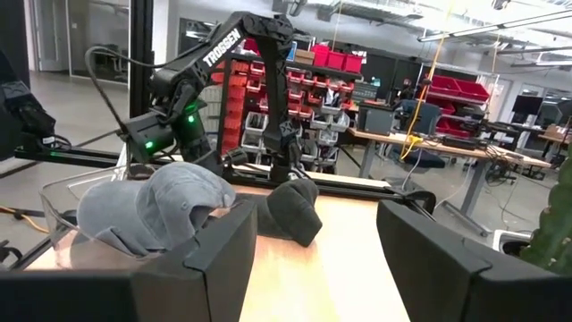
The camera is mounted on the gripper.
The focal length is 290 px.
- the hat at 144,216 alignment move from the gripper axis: 18 cm left, 13 cm down
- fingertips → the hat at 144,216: 30 cm
